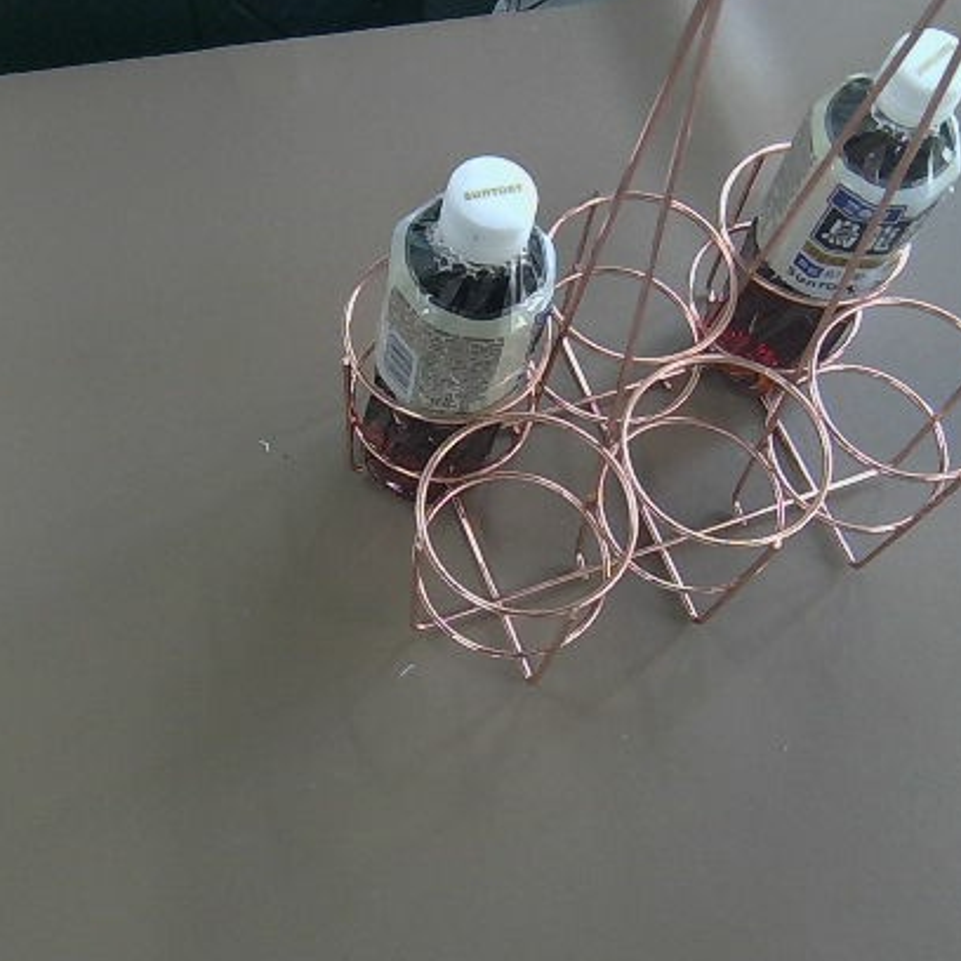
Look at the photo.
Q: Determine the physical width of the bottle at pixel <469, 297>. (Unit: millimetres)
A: Just about 58 millimetres.
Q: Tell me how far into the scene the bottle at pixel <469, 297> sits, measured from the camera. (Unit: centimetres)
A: 37.5 centimetres, roughly.
